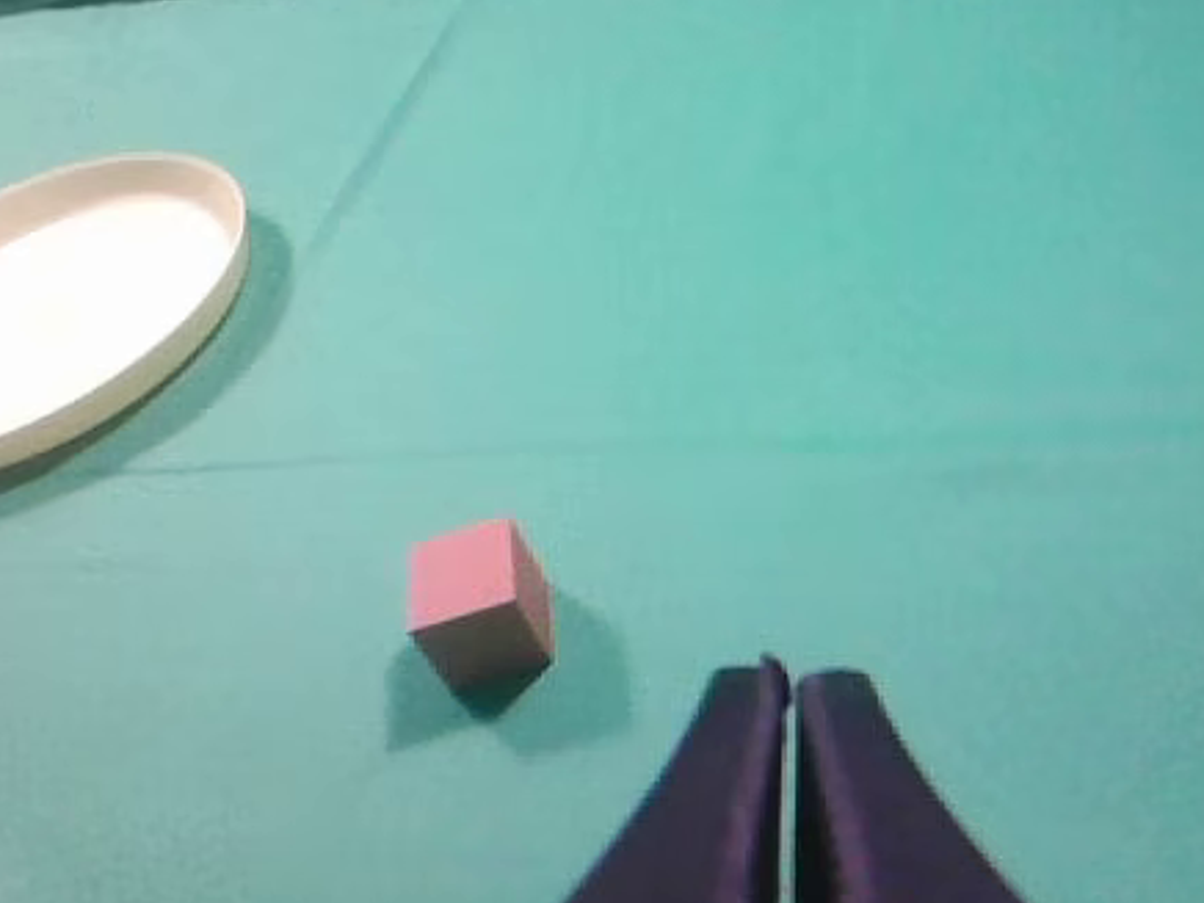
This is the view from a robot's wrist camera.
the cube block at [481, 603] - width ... 0.039 metres
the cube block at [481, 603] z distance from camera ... 0.355 metres
